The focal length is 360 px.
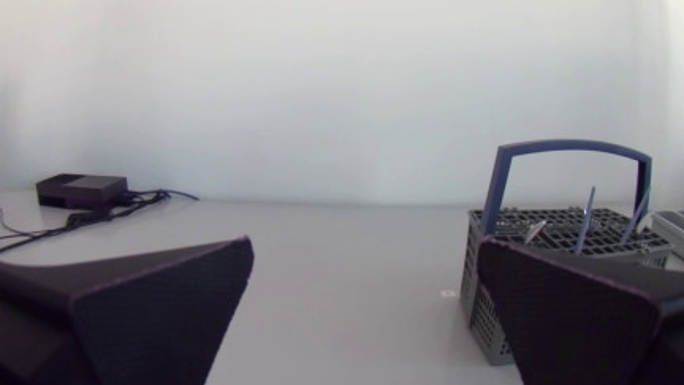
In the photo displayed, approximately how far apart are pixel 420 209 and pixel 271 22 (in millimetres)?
536

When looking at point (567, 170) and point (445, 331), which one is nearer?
point (445, 331)

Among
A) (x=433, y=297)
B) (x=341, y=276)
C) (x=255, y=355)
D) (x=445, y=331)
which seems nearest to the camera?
(x=255, y=355)

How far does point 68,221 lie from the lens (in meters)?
0.587

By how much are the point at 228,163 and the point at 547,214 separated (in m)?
0.676

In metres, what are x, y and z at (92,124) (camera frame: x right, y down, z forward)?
(-0.680, -0.165, 0.791)

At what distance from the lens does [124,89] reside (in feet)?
2.516

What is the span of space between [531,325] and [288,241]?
0.559m

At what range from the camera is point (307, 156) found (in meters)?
0.805

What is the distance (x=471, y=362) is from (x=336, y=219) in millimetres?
449

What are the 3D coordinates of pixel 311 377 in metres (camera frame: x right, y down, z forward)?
(-0.031, 0.173, 0.304)

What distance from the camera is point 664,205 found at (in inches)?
32.62

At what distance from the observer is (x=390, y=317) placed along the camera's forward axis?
403 millimetres

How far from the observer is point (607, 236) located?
1.003 feet

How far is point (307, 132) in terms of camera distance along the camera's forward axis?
2.595ft

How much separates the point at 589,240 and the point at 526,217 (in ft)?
0.286

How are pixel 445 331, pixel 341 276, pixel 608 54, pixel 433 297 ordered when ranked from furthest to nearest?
pixel 608 54, pixel 341 276, pixel 433 297, pixel 445 331

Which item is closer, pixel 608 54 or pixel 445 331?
pixel 445 331

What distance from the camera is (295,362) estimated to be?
0.326 meters

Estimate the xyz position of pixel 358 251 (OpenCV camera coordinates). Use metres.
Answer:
(0.027, 0.097, 0.586)

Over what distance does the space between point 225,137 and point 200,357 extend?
77.6 centimetres

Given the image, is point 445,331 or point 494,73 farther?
point 494,73

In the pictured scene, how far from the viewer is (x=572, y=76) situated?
2.417ft
